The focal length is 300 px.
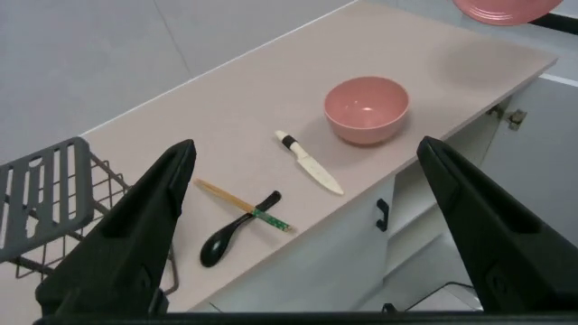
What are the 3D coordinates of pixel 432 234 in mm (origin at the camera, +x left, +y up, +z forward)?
(-521, -246, 1056)

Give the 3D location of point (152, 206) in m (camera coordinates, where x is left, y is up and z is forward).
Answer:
(0.041, -0.012, 0.090)

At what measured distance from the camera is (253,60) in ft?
2.805

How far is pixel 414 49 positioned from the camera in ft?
2.397

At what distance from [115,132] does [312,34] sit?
617 mm

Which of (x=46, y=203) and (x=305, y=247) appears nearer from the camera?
(x=46, y=203)

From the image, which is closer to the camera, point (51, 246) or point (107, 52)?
point (51, 246)

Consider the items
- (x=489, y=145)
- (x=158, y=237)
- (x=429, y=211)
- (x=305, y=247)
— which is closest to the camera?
(x=158, y=237)

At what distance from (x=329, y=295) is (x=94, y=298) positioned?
0.769m

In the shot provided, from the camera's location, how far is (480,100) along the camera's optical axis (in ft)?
1.869

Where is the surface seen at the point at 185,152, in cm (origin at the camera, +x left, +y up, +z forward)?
(4.0, 0.5, 11.8)

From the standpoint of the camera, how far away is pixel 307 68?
2.540 feet

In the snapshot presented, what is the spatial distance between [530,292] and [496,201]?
0.029 meters

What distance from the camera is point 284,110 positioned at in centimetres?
67.3

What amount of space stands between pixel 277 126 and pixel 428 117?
0.987 feet

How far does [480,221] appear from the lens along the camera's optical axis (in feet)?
0.294

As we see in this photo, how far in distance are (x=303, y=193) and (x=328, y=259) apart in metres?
0.182

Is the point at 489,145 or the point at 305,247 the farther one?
the point at 489,145

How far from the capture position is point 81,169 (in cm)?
34.2

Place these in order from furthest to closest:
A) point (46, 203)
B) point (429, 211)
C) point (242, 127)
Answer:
point (429, 211) → point (242, 127) → point (46, 203)

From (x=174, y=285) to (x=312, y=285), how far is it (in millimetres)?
317

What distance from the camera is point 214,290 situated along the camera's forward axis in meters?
0.429

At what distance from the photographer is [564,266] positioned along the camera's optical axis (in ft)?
0.231
